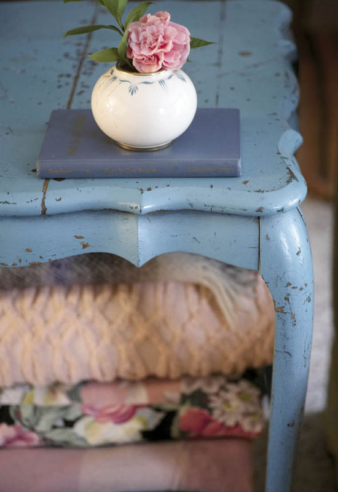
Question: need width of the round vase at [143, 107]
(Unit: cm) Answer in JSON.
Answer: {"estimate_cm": 10.6}

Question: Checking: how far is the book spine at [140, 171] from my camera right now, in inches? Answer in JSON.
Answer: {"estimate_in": 36.8}

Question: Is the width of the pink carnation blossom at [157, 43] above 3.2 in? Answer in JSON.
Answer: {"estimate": false}

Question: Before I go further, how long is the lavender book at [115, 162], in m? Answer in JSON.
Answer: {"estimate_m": 0.207}

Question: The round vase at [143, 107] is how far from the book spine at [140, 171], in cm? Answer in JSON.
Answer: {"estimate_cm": 6.5}

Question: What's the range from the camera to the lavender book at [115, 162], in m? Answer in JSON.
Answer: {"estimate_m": 0.934}

